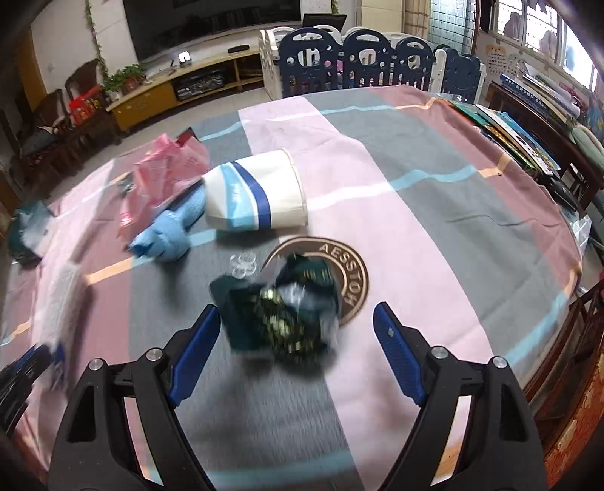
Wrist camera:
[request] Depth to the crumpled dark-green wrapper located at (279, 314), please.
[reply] 11.7 cm, roughly.
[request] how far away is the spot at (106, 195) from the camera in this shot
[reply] The camera is 27.2 cm from the spot at (106, 195).
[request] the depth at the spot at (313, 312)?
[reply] That's 11.7 cm.
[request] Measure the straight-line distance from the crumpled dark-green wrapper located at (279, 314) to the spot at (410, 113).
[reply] 40.6 cm
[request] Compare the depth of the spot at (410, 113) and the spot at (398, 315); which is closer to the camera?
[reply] It looks like the spot at (398, 315) is nearer.
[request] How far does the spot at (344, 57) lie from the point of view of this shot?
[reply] Close to 102.7 cm.
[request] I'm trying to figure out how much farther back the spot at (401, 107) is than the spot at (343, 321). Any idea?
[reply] It's 19.7 cm farther away.
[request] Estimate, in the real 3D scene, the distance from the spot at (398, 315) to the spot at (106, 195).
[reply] About 42.2 cm apart.
